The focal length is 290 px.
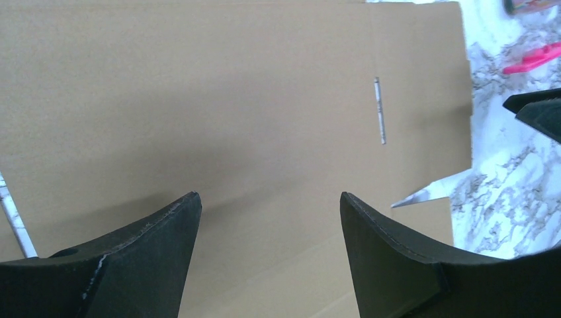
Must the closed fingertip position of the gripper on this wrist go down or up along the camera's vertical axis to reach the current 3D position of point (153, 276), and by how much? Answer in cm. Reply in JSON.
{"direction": "down", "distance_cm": 1.9}

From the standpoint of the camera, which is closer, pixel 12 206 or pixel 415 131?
pixel 12 206

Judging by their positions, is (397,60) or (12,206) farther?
(397,60)

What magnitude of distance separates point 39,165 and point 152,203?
5.6 cm

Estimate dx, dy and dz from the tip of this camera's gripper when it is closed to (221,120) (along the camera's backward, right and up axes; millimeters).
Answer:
(-35, -32, 45)

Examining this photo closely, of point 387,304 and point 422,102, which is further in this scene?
point 422,102

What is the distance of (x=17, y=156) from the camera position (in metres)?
0.135

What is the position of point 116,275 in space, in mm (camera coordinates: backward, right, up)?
(-73, -43, -29)

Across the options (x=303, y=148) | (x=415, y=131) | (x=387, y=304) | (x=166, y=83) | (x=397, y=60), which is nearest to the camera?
(x=387, y=304)

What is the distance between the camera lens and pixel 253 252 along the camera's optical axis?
0.204m

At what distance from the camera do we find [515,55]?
14.70 inches

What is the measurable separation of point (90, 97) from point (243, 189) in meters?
0.102

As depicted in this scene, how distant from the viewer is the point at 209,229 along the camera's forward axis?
186 millimetres

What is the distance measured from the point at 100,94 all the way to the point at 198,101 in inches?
2.02

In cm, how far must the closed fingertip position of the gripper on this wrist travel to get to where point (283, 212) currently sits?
6.8

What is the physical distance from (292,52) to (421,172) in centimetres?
18.5

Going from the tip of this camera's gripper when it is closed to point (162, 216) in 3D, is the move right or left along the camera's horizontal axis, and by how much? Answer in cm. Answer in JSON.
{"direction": "left", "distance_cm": 3.9}

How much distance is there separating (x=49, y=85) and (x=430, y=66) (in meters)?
0.306

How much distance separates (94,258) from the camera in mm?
67

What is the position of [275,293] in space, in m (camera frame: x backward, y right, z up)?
(-0.217, -0.006, -0.100)

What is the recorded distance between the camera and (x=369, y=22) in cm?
23.9

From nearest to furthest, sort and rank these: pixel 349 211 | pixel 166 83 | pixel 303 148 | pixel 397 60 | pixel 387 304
1. pixel 387 304
2. pixel 349 211
3. pixel 166 83
4. pixel 303 148
5. pixel 397 60

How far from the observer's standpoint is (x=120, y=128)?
0.512 ft

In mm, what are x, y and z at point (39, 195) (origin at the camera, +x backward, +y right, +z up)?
(-141, -121, -16)

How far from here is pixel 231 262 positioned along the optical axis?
0.197 metres

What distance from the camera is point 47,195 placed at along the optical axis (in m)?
0.142

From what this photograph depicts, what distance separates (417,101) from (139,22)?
0.805 ft
